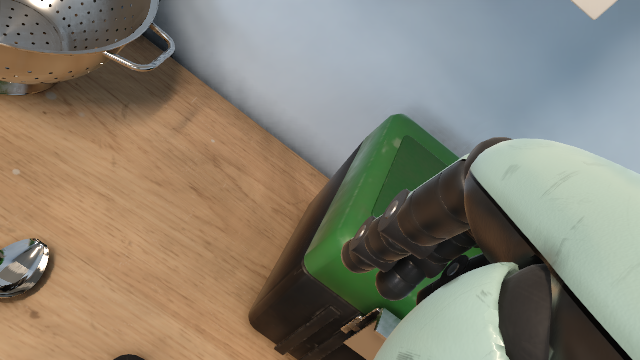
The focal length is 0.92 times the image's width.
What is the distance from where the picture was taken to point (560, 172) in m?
0.101

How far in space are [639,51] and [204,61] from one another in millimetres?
468

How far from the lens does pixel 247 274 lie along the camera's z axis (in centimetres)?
60.6

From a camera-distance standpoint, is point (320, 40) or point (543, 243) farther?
point (320, 40)

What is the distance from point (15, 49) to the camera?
1.522 feet

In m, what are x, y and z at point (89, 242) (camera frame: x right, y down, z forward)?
(-0.209, 0.057, 0.534)

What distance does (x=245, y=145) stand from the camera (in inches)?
27.82

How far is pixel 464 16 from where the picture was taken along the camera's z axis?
0.576 metres

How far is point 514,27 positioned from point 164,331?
0.432m

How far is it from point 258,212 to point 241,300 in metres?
0.112

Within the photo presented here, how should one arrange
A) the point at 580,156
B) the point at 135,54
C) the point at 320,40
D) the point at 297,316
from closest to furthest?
the point at 580,156 → the point at 297,316 → the point at 320,40 → the point at 135,54

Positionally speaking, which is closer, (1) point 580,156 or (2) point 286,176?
(1) point 580,156

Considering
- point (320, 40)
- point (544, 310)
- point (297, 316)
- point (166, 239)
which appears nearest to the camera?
point (544, 310)

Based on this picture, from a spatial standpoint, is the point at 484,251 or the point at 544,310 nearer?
the point at 544,310

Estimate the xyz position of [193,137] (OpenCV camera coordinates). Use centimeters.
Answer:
(-14.4, -4.8, 67.0)

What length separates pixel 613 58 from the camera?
1.811 ft

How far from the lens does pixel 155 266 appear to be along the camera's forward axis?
0.555m

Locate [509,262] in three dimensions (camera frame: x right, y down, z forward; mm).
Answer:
(31, 14, 97)

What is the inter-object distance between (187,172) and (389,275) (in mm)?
457

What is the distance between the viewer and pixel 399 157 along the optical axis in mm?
543

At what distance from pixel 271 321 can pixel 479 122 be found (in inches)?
12.02

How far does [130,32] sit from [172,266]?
23.5cm

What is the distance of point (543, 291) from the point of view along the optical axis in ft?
0.275
